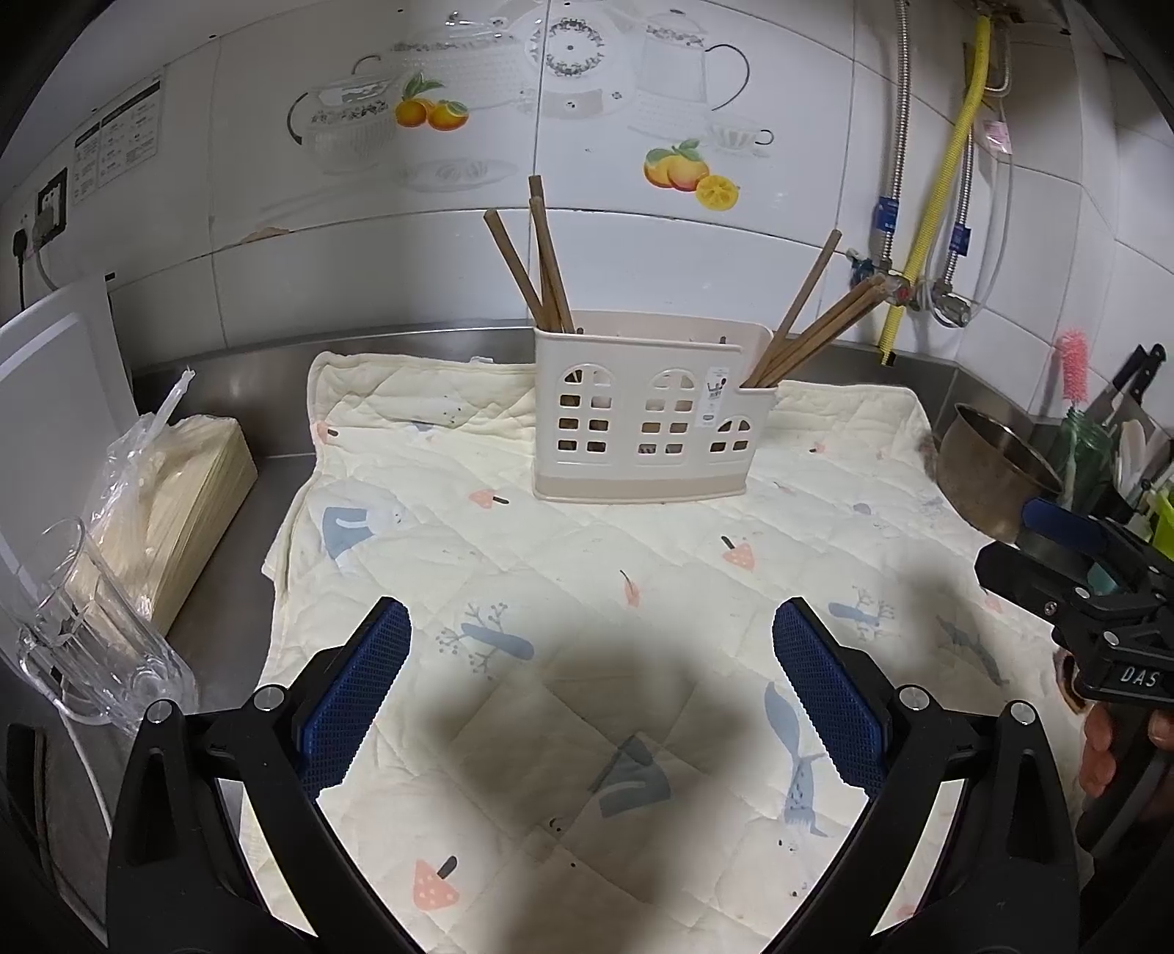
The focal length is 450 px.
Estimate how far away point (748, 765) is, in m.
0.20
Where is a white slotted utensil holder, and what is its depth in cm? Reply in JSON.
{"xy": [646, 415], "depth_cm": 33.2}
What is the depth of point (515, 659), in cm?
24.9
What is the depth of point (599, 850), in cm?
15.8
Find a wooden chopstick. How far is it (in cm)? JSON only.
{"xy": [495, 223], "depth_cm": 22.8}
